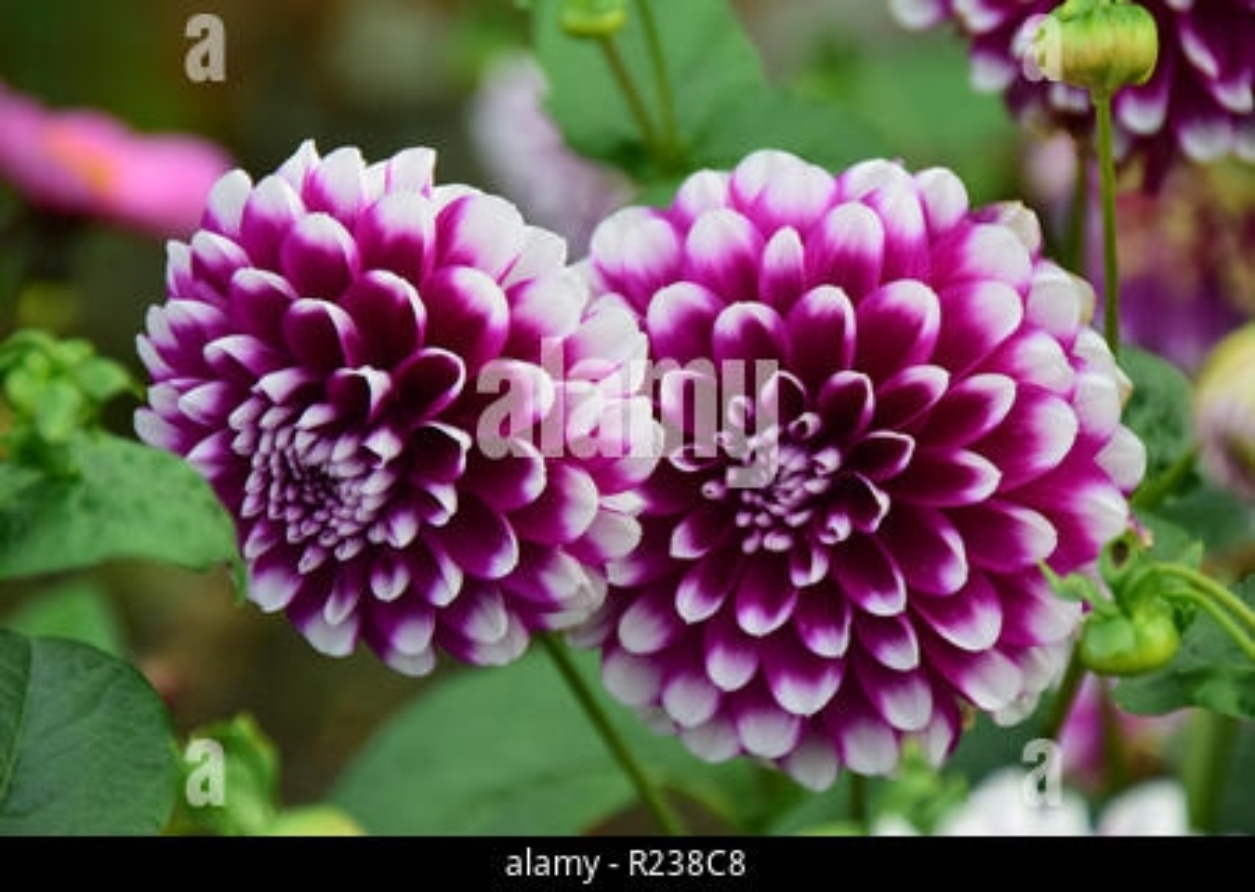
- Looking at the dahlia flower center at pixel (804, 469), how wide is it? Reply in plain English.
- My estimate is 3.1 centimetres.
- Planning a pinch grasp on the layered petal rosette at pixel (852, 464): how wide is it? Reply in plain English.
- My estimate is 10.0 centimetres.
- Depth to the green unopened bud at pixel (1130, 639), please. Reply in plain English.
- 41.1 centimetres, roughly.
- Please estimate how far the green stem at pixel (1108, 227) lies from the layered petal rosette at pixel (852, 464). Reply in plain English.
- ~6.2 centimetres
